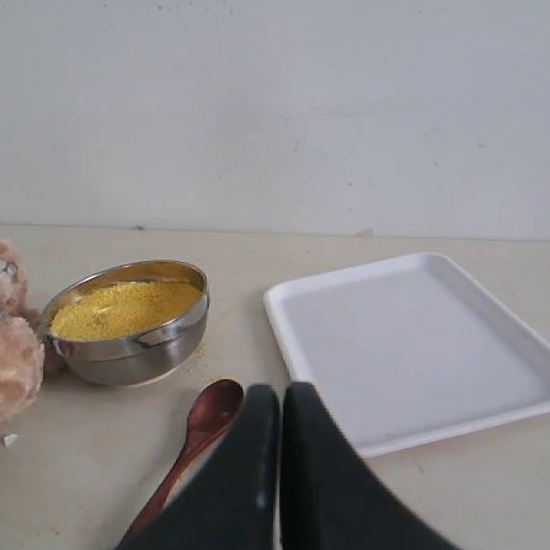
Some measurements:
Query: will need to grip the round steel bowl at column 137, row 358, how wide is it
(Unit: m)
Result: 0.124 m.
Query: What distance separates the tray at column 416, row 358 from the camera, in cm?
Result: 49.2 cm.
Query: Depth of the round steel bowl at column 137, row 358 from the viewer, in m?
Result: 0.463 m.
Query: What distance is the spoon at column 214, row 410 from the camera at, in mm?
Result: 459 mm.
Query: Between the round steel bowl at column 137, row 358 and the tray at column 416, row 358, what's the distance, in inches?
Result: 8.7 in.
